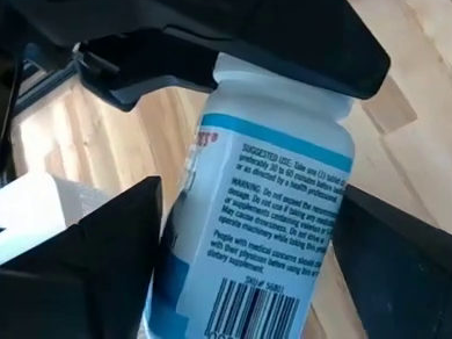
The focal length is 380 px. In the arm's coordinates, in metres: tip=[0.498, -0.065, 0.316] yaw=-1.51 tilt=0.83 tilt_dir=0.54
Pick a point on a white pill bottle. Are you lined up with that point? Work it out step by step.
White pill bottle: at (248, 229)
Spot straight below the gripper: (250, 198)
Gap right in the picture: about 0.009 m
Gap up in the picture: about -0.012 m
Picture right, in the arm's axes = (cos(yaw), sin(yaw)) = (cos(-1.51), sin(-1.51)) = (0.061, -0.998)
Picture up, in the arm's axes = (-sin(yaw), cos(yaw)) = (0.998, 0.061)
Move = gap right * picture right + gap up * picture up = 0.009 * (0.061, -0.998) + (-0.012) * (0.998, 0.061) = (-0.011, -0.010) m
Goal = tip + move = (0.498, -0.065) + (-0.011, -0.010) = (0.487, -0.075) m
Distance to move = sqrt((-0.011)^2 + (-0.010)^2) = 0.015 m
Lined up (within 0.02 m)? 0.015 < 0.02, so yes
